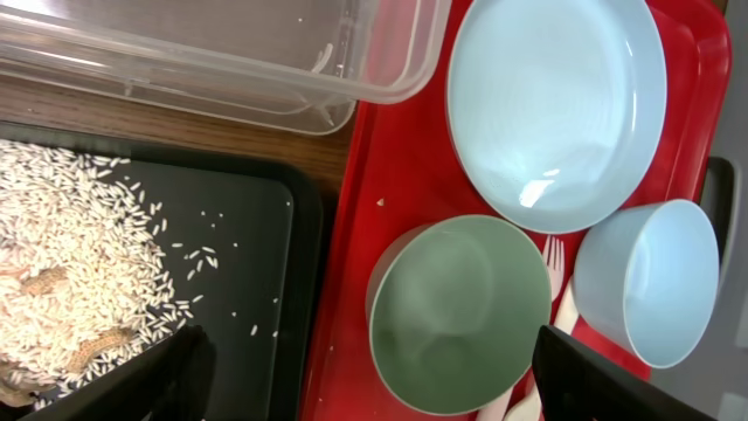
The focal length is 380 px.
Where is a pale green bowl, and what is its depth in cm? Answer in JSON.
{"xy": [458, 298], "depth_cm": 26.6}
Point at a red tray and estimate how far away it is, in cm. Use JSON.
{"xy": [403, 171], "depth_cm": 24.2}
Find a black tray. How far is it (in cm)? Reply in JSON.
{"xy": [263, 194], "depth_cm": 21.7}
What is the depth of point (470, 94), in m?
0.248
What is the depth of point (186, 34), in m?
0.194
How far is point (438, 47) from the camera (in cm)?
13.2
